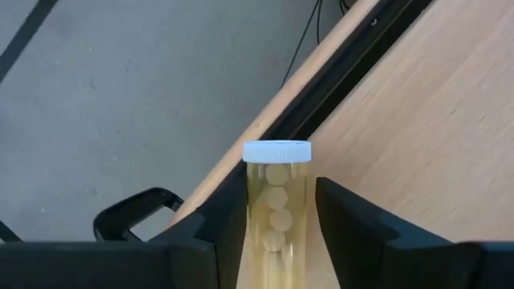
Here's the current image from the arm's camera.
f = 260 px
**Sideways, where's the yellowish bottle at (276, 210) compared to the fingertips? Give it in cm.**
Left: 0.4cm

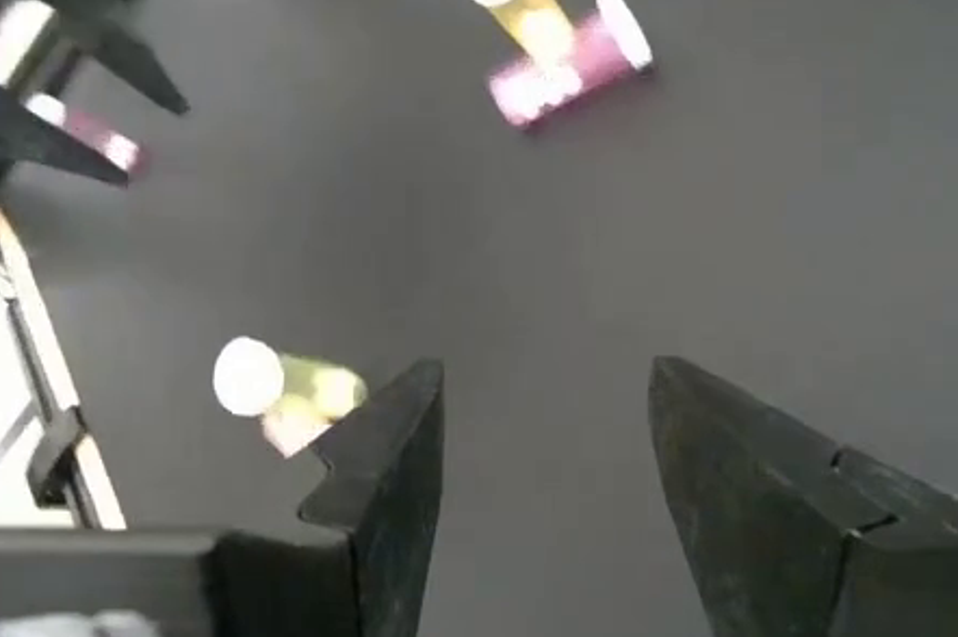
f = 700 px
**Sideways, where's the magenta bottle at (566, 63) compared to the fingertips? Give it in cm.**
Right: 2.5cm

